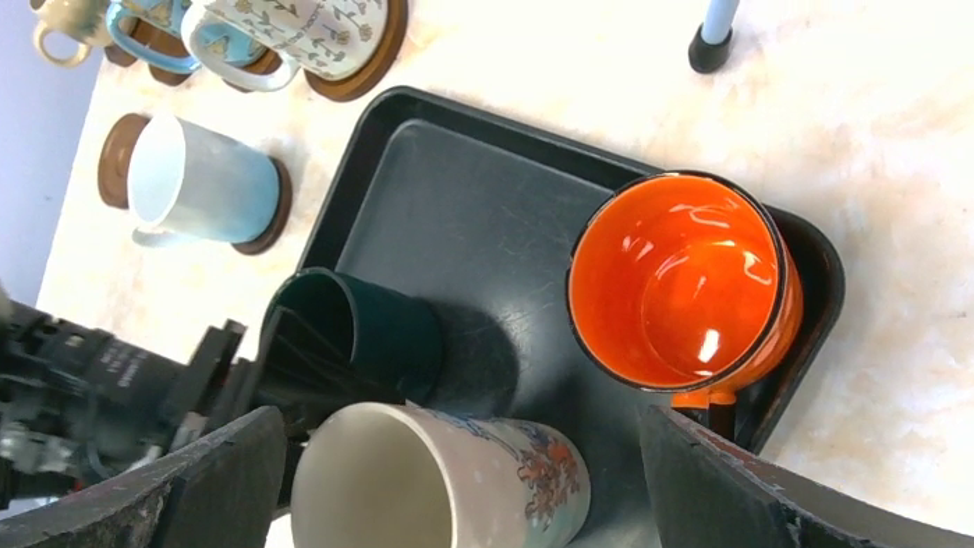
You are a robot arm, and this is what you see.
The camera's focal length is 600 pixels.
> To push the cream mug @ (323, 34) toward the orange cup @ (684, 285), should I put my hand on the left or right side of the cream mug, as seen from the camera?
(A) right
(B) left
B
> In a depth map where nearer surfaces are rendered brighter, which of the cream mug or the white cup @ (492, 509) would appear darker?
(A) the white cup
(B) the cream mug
B
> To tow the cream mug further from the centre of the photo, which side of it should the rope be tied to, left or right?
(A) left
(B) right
A
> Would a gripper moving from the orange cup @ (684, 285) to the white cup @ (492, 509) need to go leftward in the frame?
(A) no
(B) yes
B
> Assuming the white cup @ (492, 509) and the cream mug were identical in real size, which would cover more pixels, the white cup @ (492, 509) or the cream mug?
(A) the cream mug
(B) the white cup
B
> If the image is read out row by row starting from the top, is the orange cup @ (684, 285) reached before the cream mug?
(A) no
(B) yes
A
